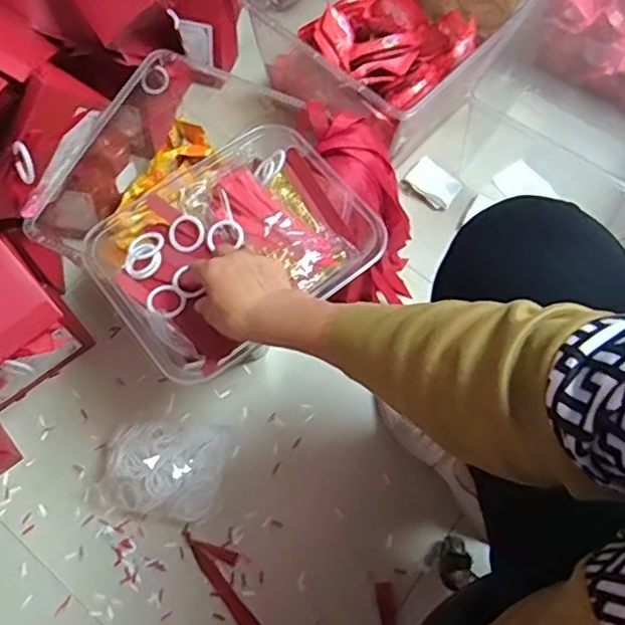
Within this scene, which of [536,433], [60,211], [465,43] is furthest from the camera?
[465,43]

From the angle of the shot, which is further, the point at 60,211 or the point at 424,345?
the point at 60,211

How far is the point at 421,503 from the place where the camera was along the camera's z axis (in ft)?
2.417

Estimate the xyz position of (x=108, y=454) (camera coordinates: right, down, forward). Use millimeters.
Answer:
(-246, 171, 720)

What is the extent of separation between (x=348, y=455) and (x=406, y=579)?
0.522 ft

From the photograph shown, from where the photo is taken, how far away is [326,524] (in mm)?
739

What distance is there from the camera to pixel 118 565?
2.310 ft

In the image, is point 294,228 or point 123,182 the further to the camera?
point 123,182

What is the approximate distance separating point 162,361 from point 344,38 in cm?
58.6

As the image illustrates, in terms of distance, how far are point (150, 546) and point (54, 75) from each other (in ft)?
1.812

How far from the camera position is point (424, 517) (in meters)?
0.733

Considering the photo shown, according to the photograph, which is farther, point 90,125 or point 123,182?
point 123,182

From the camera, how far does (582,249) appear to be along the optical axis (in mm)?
417

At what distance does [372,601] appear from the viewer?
27.94 inches

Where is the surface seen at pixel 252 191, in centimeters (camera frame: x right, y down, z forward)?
(-6.3, -12.8, 63.0)

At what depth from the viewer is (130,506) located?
0.716 metres

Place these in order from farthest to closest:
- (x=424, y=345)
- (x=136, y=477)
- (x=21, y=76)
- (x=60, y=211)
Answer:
(x=60, y=211) → (x=136, y=477) → (x=21, y=76) → (x=424, y=345)

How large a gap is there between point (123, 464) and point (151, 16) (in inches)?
20.27

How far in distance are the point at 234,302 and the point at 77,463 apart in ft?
1.304

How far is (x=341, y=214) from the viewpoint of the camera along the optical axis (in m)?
0.635

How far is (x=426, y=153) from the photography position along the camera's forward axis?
0.914 metres

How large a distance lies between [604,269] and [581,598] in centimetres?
22.5

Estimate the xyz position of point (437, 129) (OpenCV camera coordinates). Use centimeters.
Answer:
(18.6, -27.2, 88.7)
